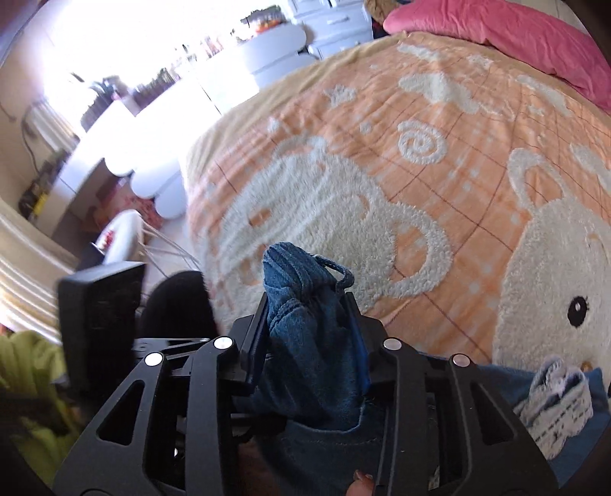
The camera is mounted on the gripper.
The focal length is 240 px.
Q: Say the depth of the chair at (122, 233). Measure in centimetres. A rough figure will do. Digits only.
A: 50
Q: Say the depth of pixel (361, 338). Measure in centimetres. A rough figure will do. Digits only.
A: 8
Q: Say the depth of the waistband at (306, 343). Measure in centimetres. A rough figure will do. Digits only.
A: 9
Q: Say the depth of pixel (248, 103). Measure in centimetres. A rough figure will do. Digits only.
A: 46
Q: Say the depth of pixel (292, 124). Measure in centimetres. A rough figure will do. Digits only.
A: 31
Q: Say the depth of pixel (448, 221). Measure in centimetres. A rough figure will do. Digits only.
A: 17
